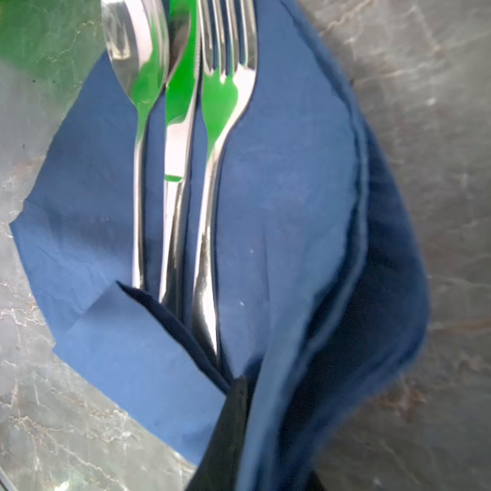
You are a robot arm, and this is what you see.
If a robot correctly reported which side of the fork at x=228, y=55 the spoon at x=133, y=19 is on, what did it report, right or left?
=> left
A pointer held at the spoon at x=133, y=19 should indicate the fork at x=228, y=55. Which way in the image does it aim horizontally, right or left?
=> right
